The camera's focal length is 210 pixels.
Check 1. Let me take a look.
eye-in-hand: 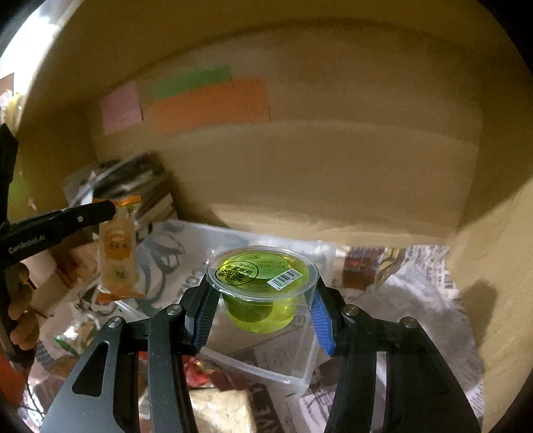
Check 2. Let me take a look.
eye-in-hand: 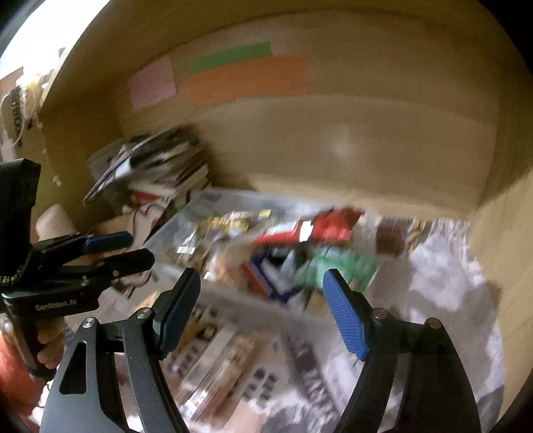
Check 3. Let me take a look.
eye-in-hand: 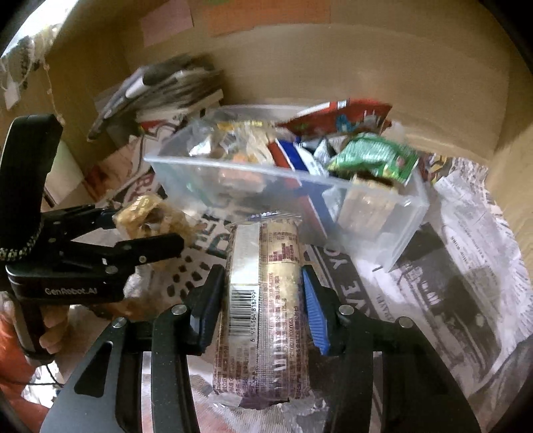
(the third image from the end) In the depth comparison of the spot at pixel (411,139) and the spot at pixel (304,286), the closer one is the spot at pixel (304,286).
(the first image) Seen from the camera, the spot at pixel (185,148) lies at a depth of 30.6 cm.
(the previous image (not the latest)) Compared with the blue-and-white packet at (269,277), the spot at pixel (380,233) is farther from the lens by 10.7 cm.
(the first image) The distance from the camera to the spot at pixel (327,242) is 31.8 cm.
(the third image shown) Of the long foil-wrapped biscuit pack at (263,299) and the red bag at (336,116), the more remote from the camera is the red bag.
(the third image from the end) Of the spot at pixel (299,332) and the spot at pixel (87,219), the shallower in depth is the spot at pixel (87,219).
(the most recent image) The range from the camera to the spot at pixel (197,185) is 18.4 cm.
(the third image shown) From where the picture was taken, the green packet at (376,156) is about 11.6 cm away.
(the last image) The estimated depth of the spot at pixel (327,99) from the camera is 27.1 cm.
